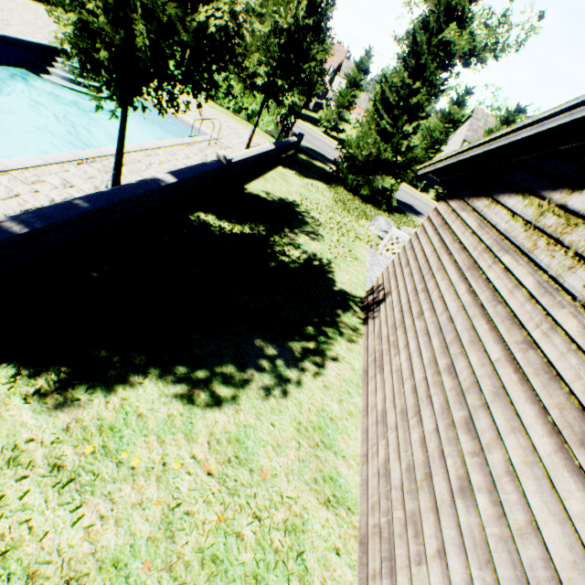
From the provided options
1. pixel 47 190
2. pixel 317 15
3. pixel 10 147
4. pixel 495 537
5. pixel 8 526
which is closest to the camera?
pixel 495 537

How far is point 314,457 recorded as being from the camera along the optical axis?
14.0ft

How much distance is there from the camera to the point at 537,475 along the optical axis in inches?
89.1

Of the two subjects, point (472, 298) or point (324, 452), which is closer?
point (472, 298)

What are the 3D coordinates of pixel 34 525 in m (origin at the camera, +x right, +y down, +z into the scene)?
(-2.29, 2.06, 2.60)

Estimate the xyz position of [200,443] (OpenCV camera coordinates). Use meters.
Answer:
(-1.16, 1.92, 3.71)

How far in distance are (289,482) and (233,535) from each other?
0.91m

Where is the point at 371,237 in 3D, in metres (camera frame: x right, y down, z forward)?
(3.64, -2.54, 13.46)

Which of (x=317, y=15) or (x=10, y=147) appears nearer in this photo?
(x=10, y=147)

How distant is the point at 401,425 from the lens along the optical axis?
13.3 feet

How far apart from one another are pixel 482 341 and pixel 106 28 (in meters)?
7.17

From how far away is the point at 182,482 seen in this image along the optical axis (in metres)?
3.32

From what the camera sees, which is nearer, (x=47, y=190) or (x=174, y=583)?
(x=174, y=583)

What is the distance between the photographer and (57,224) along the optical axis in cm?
433

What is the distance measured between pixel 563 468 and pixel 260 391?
3.57 meters

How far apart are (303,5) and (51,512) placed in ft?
46.4

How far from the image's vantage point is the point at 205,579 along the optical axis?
2828mm

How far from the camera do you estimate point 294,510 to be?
3633 mm

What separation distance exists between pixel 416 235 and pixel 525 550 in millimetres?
6323

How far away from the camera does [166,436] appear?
359 cm

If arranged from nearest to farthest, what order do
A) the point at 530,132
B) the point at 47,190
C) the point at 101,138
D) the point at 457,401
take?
1. the point at 457,401
2. the point at 530,132
3. the point at 47,190
4. the point at 101,138

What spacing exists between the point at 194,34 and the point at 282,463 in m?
6.74

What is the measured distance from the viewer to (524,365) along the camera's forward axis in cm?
284
